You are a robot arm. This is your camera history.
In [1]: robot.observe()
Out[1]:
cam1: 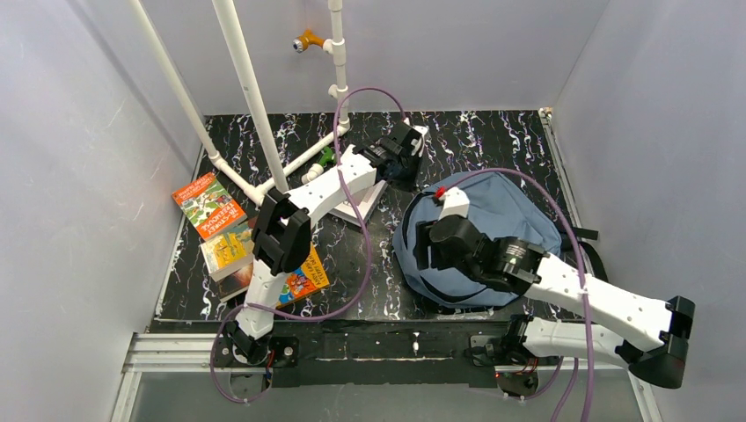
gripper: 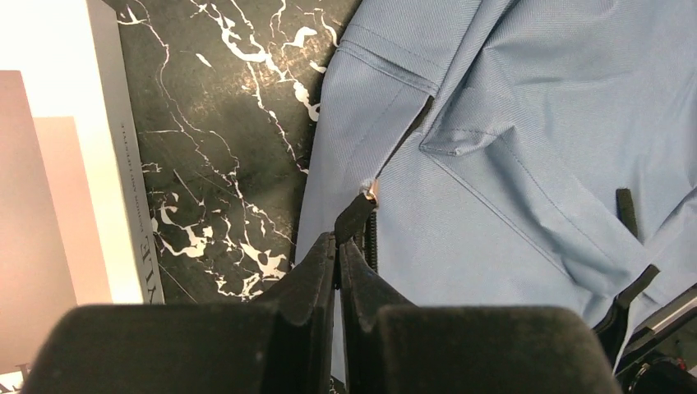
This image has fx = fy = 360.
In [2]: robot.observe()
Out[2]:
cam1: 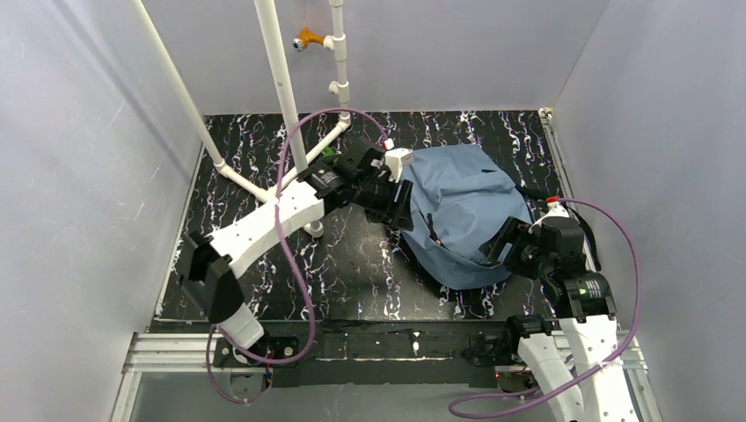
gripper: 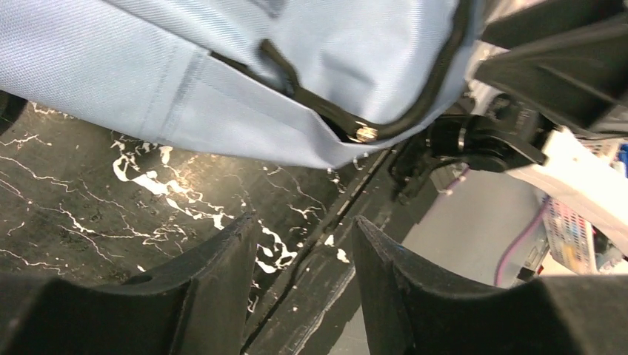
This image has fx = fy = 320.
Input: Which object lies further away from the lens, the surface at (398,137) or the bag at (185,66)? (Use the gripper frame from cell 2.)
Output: surface at (398,137)
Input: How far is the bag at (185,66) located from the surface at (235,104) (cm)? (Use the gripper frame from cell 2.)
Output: 3.3
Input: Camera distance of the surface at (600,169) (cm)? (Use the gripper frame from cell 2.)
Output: 35.7
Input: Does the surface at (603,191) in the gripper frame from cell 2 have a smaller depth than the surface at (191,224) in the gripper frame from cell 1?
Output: no
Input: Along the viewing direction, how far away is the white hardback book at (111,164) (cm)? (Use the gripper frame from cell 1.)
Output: 17.4
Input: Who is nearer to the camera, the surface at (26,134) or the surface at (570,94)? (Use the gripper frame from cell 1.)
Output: surface at (26,134)
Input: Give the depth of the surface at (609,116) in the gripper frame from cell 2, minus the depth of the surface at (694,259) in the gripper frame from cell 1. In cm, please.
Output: -15.5
